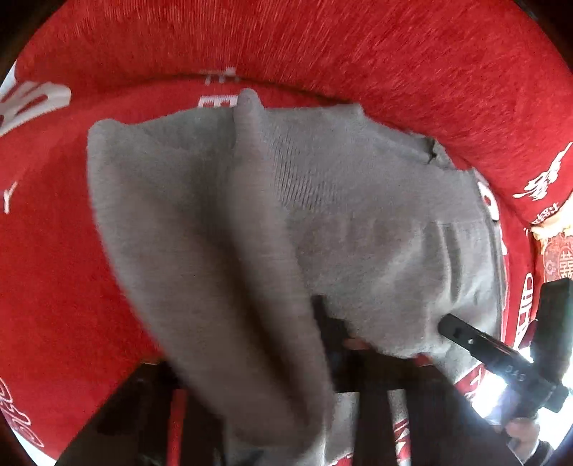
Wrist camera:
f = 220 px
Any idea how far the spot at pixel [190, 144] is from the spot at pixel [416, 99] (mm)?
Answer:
191 millimetres
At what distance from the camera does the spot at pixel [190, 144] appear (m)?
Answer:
0.135 metres
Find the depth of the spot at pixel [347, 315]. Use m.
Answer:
0.145 metres
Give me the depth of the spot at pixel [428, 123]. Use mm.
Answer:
172 millimetres
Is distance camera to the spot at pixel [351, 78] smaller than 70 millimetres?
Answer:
nope
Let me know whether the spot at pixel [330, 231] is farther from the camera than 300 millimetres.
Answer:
nope
